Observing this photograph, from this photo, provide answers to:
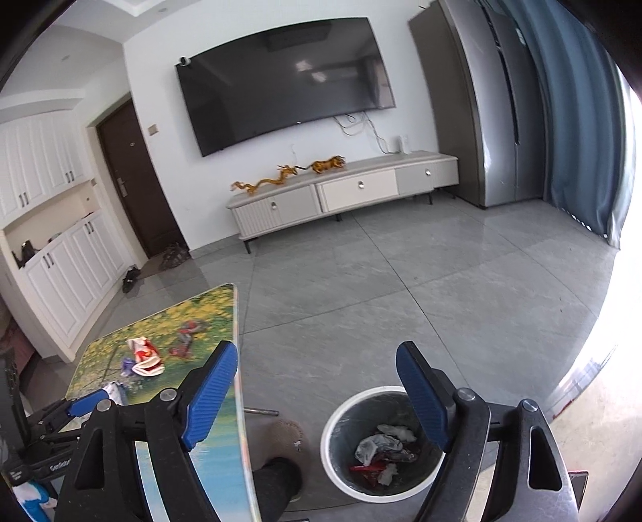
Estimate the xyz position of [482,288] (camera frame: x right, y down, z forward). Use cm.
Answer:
(76.1, 4.0, 95.3)

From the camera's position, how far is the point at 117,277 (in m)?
2.15

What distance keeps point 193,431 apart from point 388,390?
1.572ft

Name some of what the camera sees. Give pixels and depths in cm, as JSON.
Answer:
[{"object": "big curved TV", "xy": [287, 82], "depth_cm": 137.6}, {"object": "long low cabinet", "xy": [345, 197], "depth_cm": 170.4}, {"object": "tall steel fridge", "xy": [493, 108], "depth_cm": 107.1}, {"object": "dark door", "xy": [132, 180], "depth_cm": 211.7}]

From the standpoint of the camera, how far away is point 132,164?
79.44 inches

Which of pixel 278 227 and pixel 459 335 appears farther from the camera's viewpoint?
pixel 278 227

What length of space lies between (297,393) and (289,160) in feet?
5.37

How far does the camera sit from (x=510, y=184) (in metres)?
1.40

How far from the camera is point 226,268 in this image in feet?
5.69

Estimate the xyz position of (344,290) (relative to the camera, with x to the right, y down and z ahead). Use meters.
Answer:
(0.135, 0.052, 1.201)

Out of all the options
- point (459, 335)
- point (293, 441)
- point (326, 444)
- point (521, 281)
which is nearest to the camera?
point (326, 444)

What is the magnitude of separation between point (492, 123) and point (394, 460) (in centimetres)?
197.7

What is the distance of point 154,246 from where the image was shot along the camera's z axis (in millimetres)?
2602

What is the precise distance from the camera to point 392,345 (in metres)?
0.87

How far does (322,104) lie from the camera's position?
1506 millimetres

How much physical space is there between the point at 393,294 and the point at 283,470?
2.833 ft

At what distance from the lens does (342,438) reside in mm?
456

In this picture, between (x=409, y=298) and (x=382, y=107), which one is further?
(x=382, y=107)
